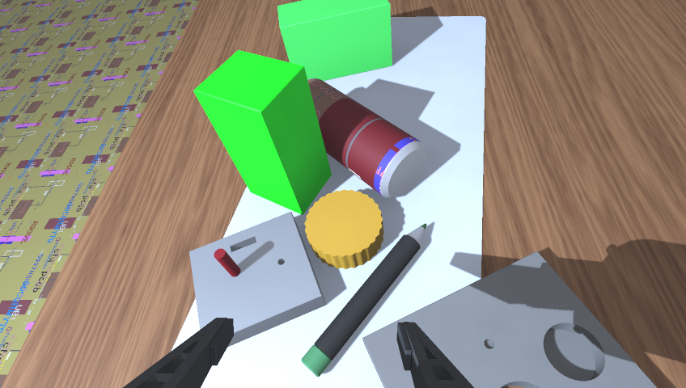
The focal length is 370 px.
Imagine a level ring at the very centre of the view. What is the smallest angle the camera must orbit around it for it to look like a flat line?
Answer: 53 deg
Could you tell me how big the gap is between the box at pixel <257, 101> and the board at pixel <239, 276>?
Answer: 0.9 cm
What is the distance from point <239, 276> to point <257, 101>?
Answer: 12.7 cm
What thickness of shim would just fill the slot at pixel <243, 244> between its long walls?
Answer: 0.6 cm
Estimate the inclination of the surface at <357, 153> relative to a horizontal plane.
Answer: 52 deg
